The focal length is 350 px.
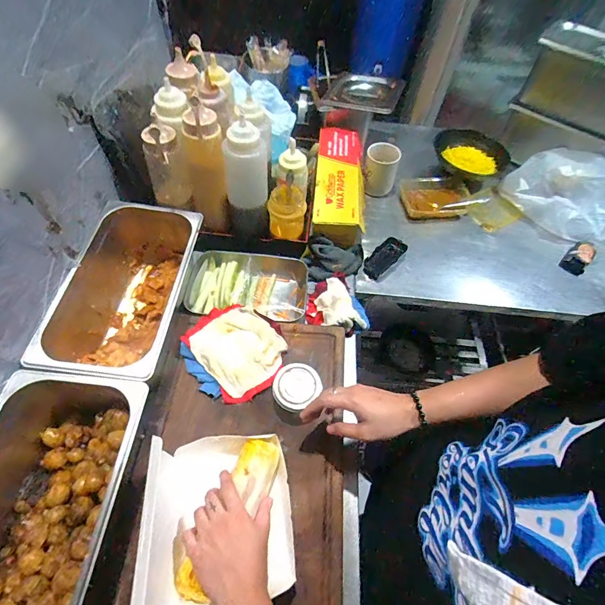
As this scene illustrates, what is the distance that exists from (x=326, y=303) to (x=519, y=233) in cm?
54.3

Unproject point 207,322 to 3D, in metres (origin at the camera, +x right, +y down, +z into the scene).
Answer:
(-0.169, 0.036, 0.620)

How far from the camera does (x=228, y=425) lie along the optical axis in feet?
1.801

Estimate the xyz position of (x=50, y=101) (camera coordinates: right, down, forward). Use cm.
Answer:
(-34.8, -27.7, 48.3)

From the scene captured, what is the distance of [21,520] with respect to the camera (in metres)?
0.455

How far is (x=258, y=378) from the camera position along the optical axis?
1.898 ft

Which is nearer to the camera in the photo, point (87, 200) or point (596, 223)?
point (87, 200)

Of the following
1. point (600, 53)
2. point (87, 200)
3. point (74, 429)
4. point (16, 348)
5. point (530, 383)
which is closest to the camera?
point (530, 383)

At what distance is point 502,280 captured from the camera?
31.03 inches

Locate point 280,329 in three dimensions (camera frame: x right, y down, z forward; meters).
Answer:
(-0.039, 0.049, 0.627)

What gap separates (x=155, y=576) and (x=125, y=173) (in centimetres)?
61.9

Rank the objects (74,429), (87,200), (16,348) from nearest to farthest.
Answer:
(16,348), (74,429), (87,200)

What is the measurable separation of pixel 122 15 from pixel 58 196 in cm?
36.6

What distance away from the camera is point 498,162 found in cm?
95.6

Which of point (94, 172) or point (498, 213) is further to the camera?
point (498, 213)

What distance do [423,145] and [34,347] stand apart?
103.9cm

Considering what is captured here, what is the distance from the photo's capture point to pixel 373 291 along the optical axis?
74.3cm

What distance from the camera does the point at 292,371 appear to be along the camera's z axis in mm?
545

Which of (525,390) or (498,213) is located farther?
(498,213)

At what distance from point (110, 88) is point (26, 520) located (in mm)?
655

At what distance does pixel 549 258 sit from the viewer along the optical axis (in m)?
0.825

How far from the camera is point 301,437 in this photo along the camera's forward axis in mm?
539

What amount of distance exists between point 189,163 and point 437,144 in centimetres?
72.2
